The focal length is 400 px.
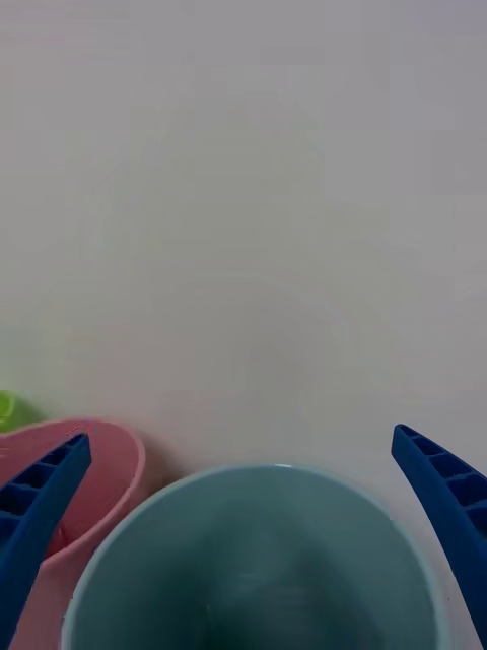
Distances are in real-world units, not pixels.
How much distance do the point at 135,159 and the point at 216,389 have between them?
0.16 m

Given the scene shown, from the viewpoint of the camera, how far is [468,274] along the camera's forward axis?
0.19 metres

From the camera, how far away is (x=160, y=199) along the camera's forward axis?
25.5 centimetres

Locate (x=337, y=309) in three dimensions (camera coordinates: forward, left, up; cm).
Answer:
(22.4, -5.5, 1.1)

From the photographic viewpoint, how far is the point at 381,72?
179 mm

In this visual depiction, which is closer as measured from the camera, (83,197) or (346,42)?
(346,42)

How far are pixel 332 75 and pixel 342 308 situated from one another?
0.379 feet

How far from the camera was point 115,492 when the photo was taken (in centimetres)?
35.2

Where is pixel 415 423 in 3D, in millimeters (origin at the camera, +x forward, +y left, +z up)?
(224, -100, -54)

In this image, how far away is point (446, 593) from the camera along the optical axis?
249mm

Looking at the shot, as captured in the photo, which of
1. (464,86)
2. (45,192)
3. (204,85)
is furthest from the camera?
(45,192)

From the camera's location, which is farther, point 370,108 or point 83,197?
point 83,197

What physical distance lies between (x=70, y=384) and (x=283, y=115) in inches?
11.29

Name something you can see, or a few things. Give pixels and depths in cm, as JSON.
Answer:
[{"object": "light blue bin", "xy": [253, 559], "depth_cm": 26.7}]

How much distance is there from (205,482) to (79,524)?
0.19m

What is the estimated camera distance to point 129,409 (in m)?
0.34

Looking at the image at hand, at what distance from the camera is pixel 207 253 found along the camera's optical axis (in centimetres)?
25.1

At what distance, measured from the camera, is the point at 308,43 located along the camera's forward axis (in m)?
0.19
